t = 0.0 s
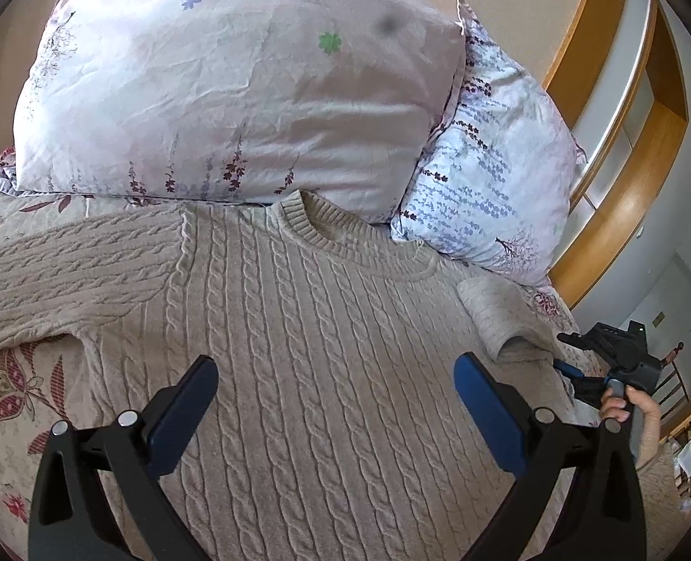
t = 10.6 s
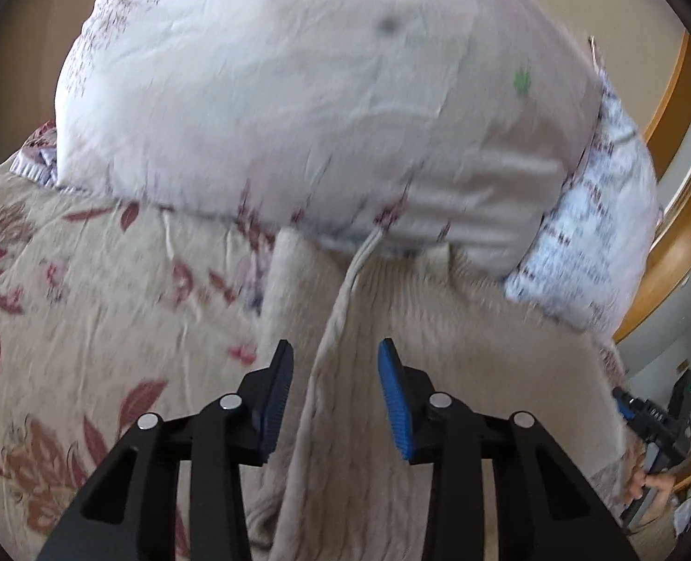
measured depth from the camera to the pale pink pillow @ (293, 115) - 13.7 cm
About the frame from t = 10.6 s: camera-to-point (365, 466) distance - 12.9 cm
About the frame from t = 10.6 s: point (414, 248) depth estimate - 24.8 cm
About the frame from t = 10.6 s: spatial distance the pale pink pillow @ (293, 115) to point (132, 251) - 13.8 cm
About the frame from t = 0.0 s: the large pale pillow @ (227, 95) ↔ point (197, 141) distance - 4.8 cm
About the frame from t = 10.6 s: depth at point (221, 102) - 12.6 cm
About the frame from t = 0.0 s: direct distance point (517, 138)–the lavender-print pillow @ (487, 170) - 9.5 cm
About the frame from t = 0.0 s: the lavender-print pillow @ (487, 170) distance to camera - 35.1 cm
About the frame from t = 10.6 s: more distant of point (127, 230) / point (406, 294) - point (406, 294)
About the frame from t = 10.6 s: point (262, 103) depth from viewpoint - 13.0 cm
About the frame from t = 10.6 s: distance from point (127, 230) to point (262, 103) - 13.2 cm
